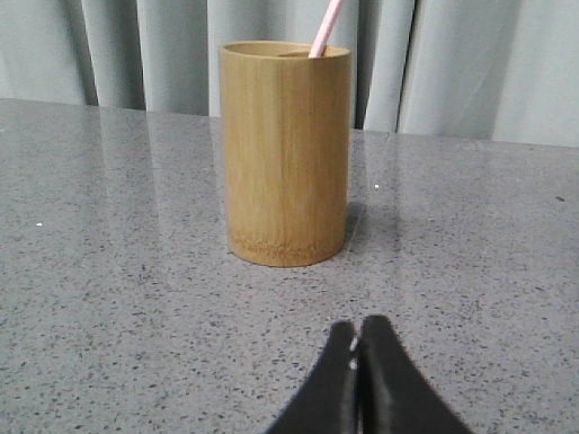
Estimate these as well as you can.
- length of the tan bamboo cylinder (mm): 148
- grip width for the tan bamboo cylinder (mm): 74
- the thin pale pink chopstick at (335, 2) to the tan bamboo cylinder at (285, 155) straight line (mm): 114
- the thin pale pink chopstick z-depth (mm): 359
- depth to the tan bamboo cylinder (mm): 318
